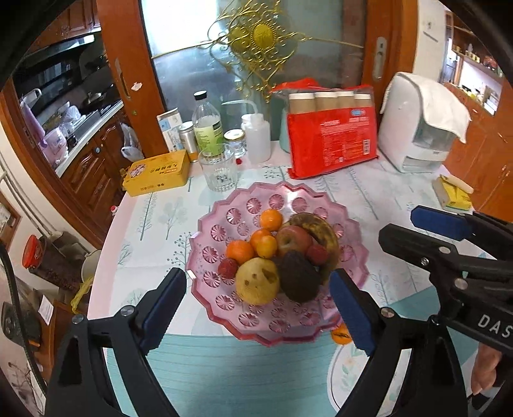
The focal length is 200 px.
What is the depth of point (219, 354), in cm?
25.0
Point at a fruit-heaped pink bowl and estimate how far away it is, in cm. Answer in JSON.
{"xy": [234, 217], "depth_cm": 35.6}
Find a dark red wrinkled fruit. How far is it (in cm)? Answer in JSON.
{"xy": [228, 267], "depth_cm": 28.5}
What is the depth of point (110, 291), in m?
0.31
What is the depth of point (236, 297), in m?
0.28
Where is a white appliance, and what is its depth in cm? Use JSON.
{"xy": [414, 145], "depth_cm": 37.0}
